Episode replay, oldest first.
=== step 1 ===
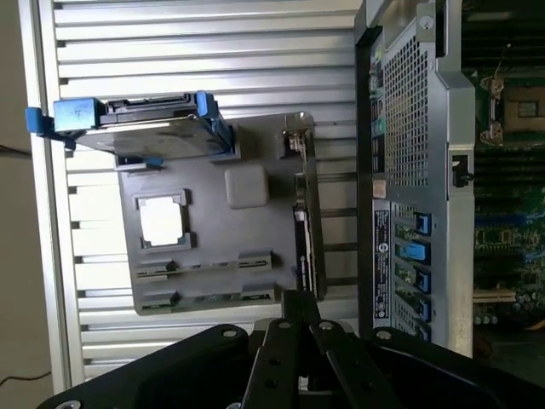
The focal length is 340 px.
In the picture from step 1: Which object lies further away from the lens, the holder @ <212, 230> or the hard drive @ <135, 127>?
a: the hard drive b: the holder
b
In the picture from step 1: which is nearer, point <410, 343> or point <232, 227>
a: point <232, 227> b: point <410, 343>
b
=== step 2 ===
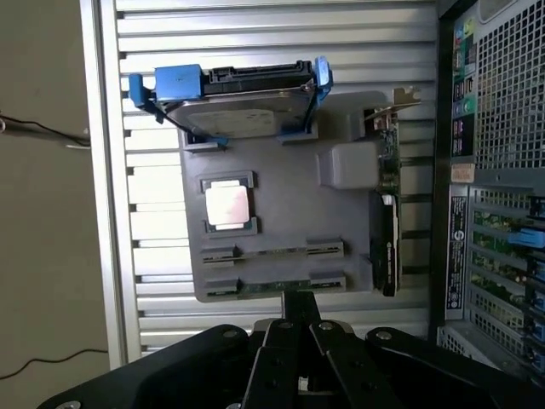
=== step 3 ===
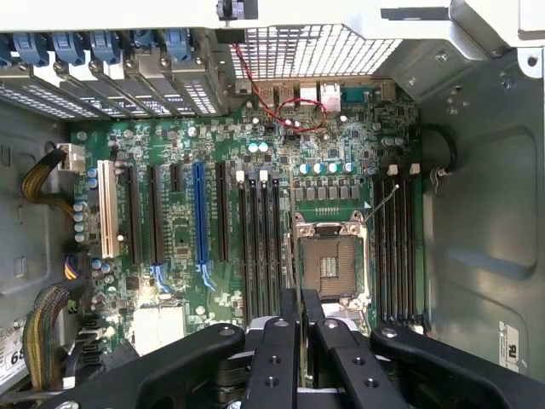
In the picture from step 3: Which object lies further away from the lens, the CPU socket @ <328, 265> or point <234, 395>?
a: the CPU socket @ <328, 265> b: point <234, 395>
a
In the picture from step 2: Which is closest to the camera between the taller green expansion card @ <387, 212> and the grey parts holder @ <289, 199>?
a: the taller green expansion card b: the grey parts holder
a
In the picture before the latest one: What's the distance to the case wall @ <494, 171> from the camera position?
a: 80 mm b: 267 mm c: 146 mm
b
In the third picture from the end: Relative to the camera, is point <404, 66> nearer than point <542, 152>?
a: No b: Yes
b
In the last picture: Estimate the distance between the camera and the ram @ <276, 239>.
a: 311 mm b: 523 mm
a
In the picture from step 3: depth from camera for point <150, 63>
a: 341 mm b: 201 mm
b
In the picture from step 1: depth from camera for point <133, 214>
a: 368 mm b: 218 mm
a
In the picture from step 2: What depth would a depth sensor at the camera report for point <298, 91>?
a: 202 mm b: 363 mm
a
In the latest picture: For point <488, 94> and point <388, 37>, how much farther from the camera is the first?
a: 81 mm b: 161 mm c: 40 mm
c
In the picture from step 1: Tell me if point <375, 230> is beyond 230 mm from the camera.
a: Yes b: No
a
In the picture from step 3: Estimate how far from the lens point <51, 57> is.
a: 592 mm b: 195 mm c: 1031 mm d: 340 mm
b
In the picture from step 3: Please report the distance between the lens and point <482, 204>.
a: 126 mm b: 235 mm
b
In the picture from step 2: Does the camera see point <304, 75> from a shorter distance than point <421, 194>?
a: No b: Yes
b
